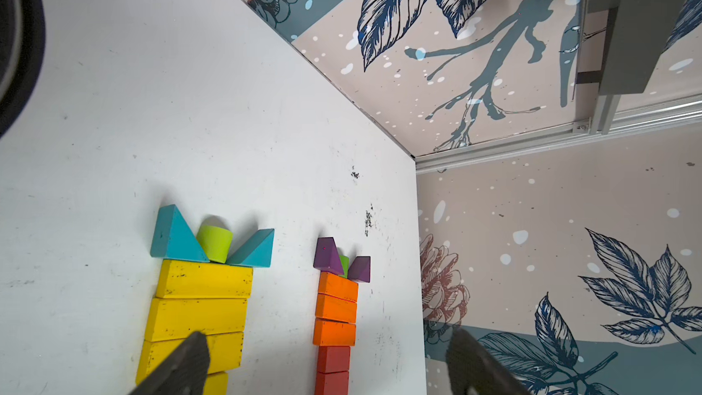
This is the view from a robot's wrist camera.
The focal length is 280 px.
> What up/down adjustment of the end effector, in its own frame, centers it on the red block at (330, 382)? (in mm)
down: 313 millimetres
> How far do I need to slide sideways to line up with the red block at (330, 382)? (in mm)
right: 5 millimetres
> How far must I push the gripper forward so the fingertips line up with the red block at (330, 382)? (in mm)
165 millimetres
